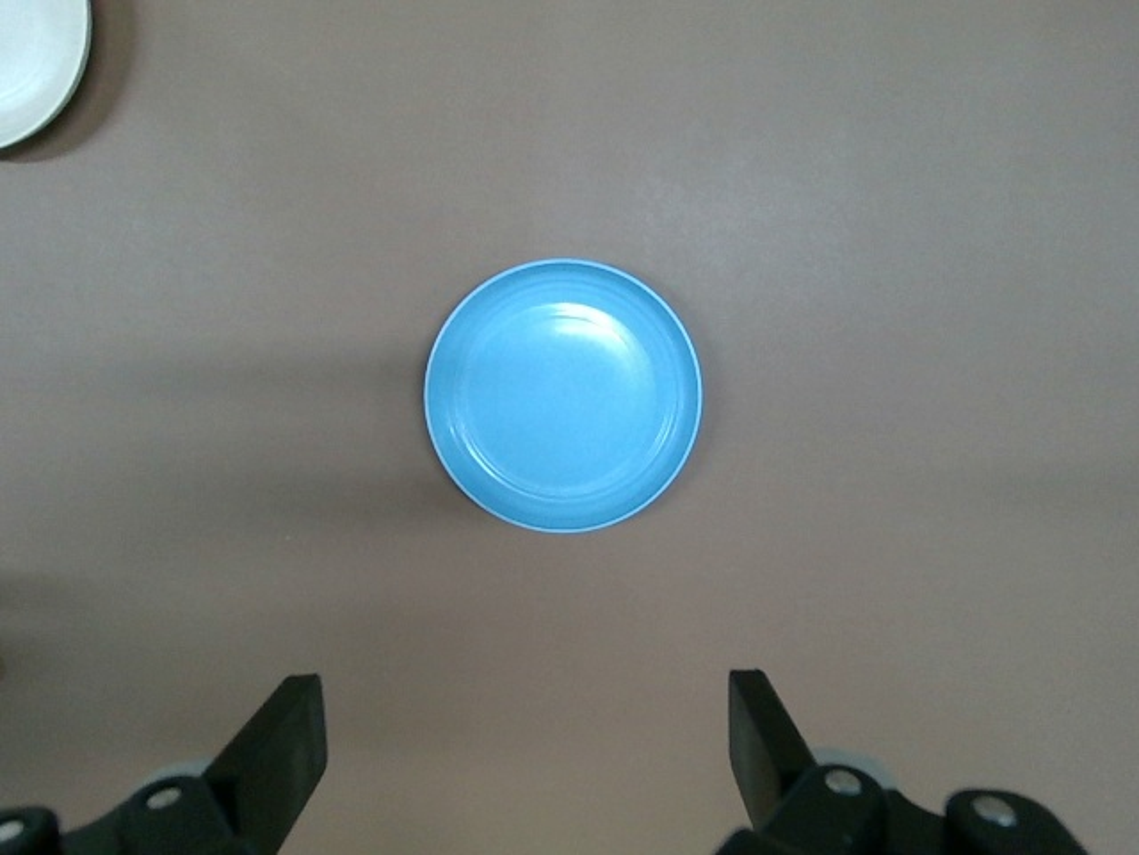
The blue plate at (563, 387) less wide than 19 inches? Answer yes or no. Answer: yes
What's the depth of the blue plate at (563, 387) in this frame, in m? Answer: 0.507
